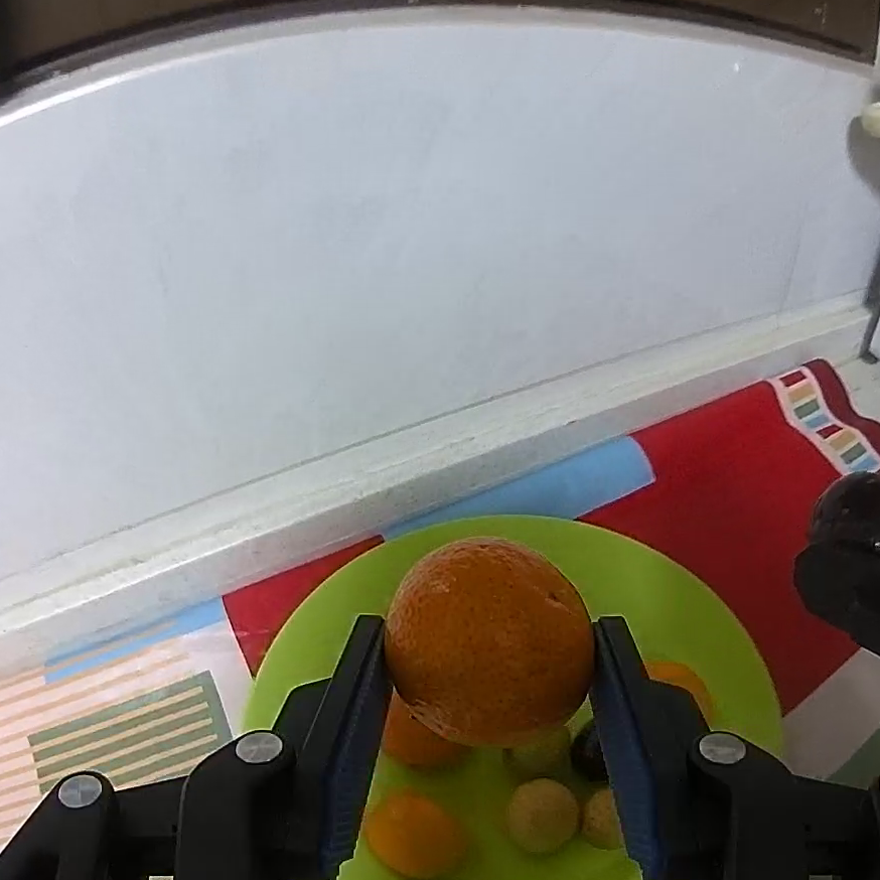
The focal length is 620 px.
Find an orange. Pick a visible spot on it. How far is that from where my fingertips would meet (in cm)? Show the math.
Where the fingertips would meet: at (488, 636), depth ≈ 13.1 cm
Orange: at (489, 643), depth ≈ 9.5 cm
Forward = object depth − fingertip depth = 9.5 − 13.1 = -3.6 cm
Right of the fingertips ≈ 0.0 cm
Down from the fingertips ≈ -0.8 cm
Distance = √(forward² + right² + down²) = √((-3.6)² + 0.0² + (-0.8)²) = 3.7 cm
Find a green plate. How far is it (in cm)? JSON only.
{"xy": [709, 628], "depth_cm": 25.8}
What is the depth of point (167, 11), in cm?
17.5
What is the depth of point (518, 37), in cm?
19.7
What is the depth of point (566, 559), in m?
0.29
